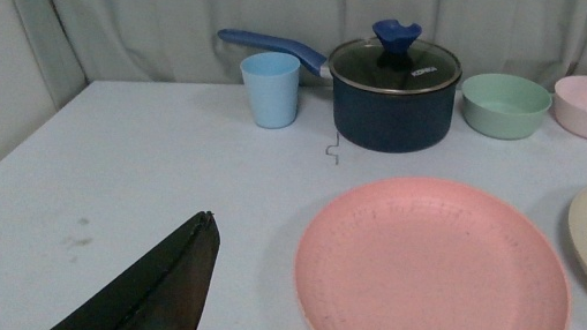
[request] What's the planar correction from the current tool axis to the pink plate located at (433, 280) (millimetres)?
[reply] 64 mm to the right, 265 mm down.
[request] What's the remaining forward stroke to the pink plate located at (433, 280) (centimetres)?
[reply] 21.0 cm.
